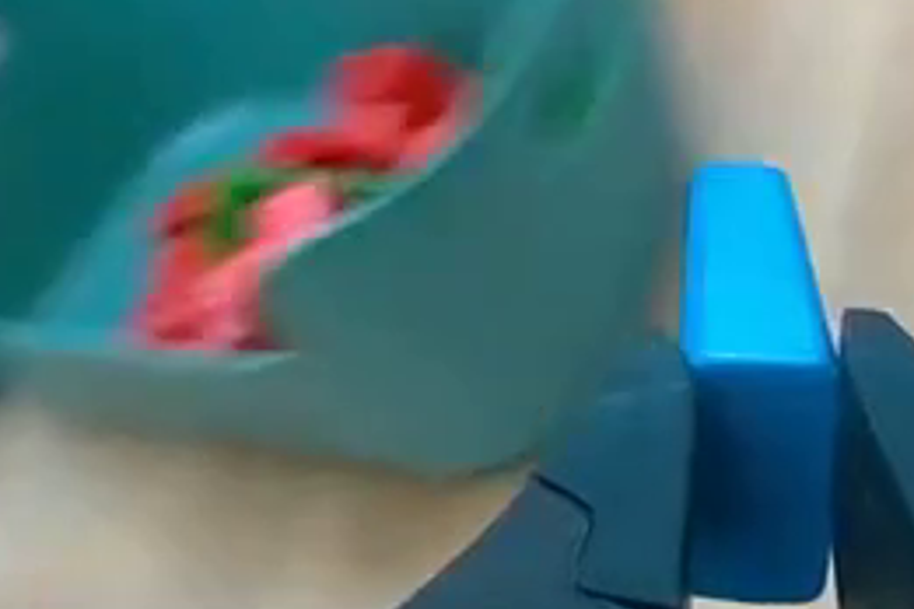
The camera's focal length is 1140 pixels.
Relative to the camera, the small blue block at (754, 323) sits at a depth of 4 inches.
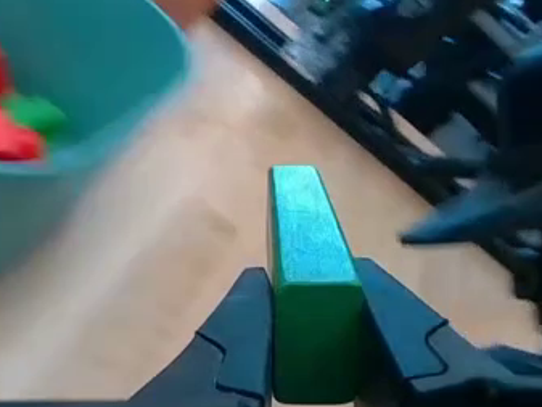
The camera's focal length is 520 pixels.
Relative to the camera, the green block at (317, 288) sits at a depth of 3 inches.
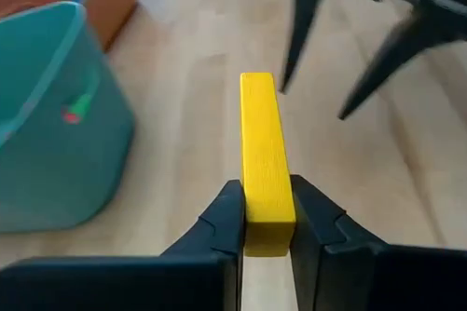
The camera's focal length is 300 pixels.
Relative to the camera, the teal bin at (31, 120) sits at a depth of 7 inches.
